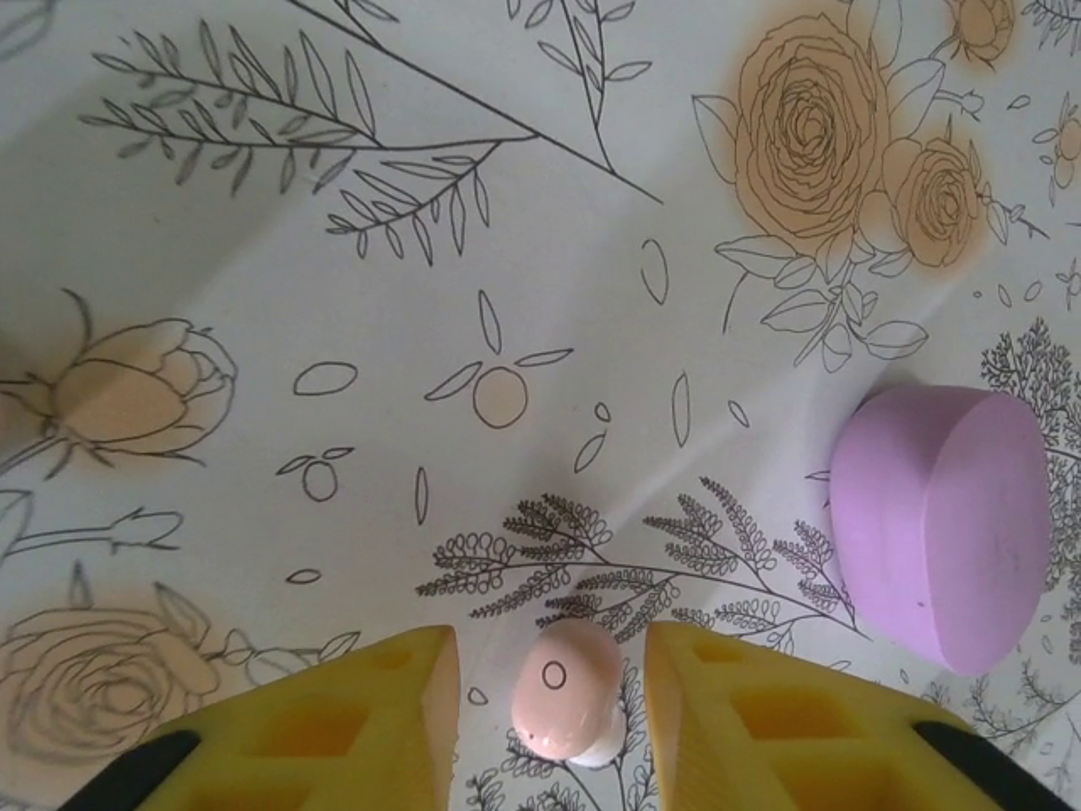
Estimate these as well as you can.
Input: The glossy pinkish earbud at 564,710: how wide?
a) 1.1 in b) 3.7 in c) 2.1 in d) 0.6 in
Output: d
